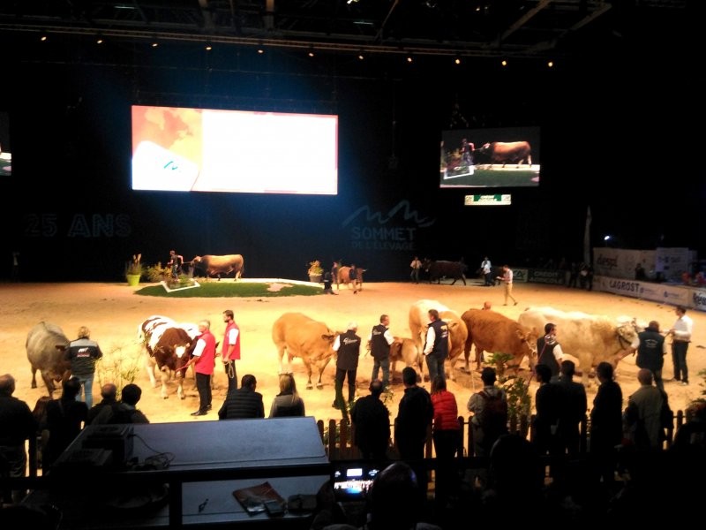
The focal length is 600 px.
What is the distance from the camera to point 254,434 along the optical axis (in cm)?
277

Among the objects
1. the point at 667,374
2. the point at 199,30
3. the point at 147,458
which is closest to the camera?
the point at 147,458

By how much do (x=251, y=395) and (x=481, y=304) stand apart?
14928 millimetres

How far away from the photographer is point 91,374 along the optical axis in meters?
7.90

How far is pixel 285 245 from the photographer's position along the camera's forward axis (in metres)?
27.2

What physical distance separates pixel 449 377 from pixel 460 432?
17.2 ft

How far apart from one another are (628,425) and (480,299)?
15.8 metres

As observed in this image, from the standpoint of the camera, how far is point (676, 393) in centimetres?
971

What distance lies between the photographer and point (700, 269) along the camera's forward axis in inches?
971

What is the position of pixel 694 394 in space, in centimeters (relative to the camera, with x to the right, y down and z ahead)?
(550, 208, 966)

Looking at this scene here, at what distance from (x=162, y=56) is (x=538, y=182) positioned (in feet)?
52.0

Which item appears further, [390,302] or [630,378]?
[390,302]

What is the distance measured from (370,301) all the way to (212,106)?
10321 millimetres

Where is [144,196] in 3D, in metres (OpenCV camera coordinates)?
(-9.01, -2.95, 25.89)

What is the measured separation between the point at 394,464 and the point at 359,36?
16309 mm

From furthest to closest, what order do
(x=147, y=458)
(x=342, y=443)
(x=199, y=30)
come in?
(x=199, y=30), (x=342, y=443), (x=147, y=458)

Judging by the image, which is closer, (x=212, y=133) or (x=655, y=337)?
(x=655, y=337)

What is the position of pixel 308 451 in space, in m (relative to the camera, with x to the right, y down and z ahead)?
(-0.19, 0.79, 2.55)

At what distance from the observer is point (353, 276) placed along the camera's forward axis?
914 inches

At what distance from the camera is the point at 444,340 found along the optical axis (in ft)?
30.7

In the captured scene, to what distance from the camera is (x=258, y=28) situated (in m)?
17.0

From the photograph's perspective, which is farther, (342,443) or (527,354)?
(527,354)

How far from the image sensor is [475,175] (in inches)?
1022
